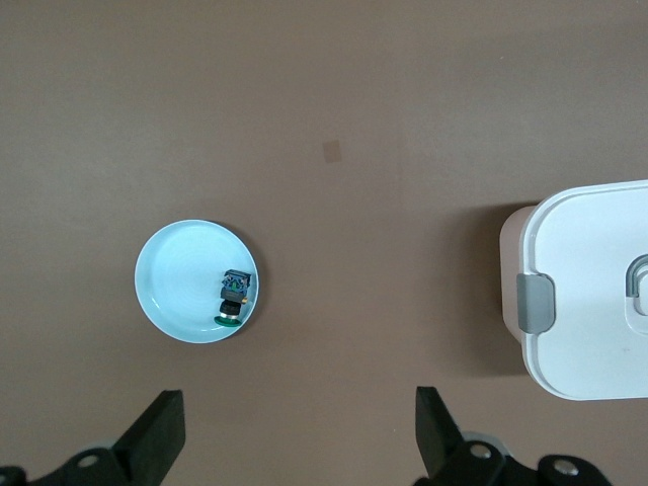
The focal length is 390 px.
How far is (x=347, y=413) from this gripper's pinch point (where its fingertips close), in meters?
0.482

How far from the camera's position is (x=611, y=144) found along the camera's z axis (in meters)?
0.540

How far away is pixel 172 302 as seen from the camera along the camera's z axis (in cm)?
59.3

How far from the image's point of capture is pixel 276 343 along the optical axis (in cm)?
59.6

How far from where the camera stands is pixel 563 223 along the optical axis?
40.7 cm

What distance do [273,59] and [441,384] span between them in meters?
0.534

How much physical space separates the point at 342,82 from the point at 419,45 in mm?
116

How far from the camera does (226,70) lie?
0.553 metres

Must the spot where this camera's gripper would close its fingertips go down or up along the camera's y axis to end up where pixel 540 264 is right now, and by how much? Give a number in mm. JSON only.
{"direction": "up", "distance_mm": 44}

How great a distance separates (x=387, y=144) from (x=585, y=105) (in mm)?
276

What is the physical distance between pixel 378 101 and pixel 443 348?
1.219 ft

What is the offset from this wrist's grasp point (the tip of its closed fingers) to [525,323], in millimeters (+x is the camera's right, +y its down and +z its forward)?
(225, 20, 258)

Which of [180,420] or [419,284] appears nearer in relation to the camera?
[180,420]

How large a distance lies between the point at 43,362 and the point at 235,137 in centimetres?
47.1

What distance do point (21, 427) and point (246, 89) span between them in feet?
2.120

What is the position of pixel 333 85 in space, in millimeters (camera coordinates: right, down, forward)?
(9, -227, 548)

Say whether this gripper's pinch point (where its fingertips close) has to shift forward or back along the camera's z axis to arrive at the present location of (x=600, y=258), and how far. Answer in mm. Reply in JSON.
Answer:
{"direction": "forward", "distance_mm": 244}

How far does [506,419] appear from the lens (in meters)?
0.593

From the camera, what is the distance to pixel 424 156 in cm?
55.3

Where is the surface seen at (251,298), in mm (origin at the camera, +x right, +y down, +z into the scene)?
(-111, 75, 578)

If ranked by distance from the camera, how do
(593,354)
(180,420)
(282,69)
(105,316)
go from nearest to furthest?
(180,420), (593,354), (282,69), (105,316)

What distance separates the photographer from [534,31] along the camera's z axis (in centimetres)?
52.8

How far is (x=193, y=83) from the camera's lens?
557mm

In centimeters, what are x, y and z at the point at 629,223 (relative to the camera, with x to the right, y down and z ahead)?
(31.3, -2.5, 40.2)

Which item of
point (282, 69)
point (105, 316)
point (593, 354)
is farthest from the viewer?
point (105, 316)

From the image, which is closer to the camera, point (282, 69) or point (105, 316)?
point (282, 69)

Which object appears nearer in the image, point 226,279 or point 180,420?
point 180,420
